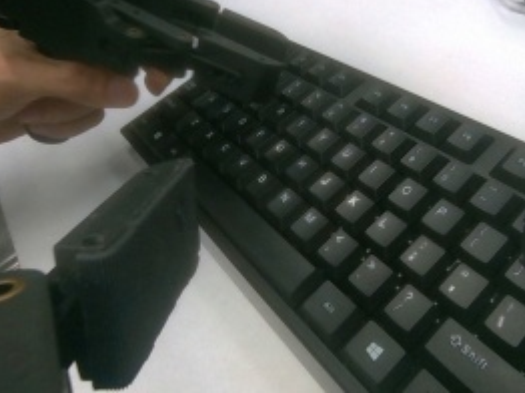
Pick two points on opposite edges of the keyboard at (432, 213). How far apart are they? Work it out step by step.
Actual span ≈ 12.7 cm
Edges: (295, 332), (518, 140)
Span in pixels = √((518 - 295)² + (332 - 140)²) = 294 px
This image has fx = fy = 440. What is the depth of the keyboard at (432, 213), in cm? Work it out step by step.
Distance from the camera = focal length · actual span / span in pixels = 440 · 12.7 / 294 = 19.0 cm
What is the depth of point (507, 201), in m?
0.173
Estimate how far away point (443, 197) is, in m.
0.187
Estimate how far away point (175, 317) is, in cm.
20.2
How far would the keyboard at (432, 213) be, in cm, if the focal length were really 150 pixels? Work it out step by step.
Distance from the camera = focal length · actual span / span in pixels = 150 · 12.7 / 294 = 6.5 cm
